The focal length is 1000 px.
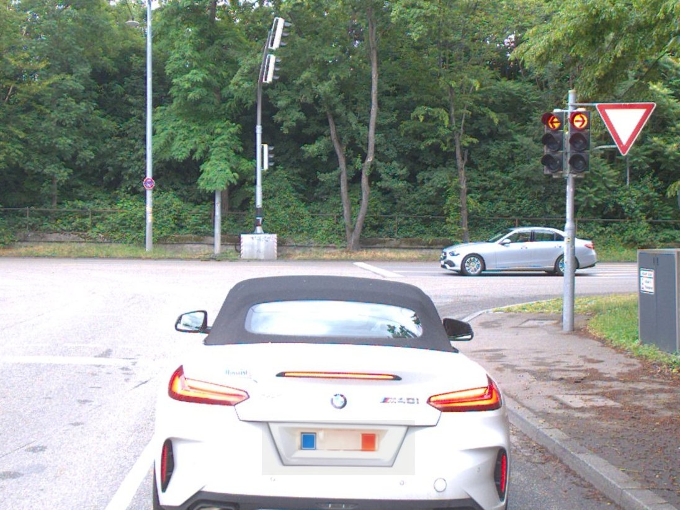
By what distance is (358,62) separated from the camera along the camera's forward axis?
39.8m

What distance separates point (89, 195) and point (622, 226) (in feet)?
74.0

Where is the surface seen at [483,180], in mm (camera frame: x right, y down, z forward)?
(5970, -2962, 41826)

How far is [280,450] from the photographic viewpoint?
458cm

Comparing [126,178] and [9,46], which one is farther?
[126,178]

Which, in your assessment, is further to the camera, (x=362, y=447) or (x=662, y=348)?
(x=662, y=348)

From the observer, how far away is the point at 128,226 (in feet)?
133

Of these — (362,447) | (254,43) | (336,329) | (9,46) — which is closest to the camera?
(362,447)

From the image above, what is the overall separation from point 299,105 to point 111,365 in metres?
30.0

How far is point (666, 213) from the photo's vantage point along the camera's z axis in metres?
42.6

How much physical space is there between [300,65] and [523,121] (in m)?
12.4

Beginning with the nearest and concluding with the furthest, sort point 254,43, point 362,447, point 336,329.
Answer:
point 362,447 → point 336,329 → point 254,43

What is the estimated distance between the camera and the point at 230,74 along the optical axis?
40975 millimetres

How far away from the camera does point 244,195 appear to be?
137ft

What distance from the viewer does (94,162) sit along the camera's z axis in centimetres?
4361

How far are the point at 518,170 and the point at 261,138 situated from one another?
1133 cm

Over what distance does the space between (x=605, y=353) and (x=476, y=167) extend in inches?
1205

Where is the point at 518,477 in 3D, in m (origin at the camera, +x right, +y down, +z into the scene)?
(0.85, 1.01, 4.78)

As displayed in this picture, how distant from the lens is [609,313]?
16415 millimetres

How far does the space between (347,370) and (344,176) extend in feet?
118

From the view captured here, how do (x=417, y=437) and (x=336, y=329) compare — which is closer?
(x=417, y=437)

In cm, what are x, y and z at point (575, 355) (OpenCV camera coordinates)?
(294, 120, 1262)

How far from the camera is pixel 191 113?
136 feet
